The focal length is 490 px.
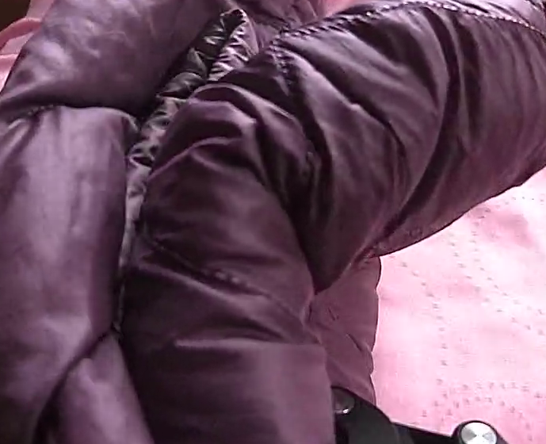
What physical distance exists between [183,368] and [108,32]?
0.221ft

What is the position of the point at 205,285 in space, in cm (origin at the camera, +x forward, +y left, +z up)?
(7.2, 1.0, -0.9)

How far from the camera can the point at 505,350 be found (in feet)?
0.85

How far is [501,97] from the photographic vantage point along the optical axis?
88 millimetres

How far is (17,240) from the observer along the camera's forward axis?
7.0 cm

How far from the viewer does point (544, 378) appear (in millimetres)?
243

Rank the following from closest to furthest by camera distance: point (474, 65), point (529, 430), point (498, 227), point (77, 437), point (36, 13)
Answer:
point (77, 437) → point (474, 65) → point (529, 430) → point (498, 227) → point (36, 13)

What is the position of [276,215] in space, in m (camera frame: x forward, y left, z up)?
(0.077, -0.001, 0.001)

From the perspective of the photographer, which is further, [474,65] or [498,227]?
[498,227]

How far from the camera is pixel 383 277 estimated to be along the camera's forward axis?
0.30m

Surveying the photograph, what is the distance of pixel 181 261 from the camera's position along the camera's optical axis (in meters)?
0.07

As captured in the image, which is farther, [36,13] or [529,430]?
[36,13]

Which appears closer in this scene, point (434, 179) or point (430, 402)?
point (434, 179)

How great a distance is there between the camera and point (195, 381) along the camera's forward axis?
0.07 metres

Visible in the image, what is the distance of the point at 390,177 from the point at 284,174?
0.02 meters

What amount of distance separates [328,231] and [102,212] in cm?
3.8

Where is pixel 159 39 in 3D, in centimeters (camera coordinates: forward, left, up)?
(9.7, 2.3, 3.9)

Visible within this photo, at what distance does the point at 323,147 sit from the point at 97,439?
5.5 centimetres

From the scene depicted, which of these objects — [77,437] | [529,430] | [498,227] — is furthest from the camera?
[498,227]

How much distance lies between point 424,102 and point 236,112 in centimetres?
3.4

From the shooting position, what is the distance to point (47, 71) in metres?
0.08

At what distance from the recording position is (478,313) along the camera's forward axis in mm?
277
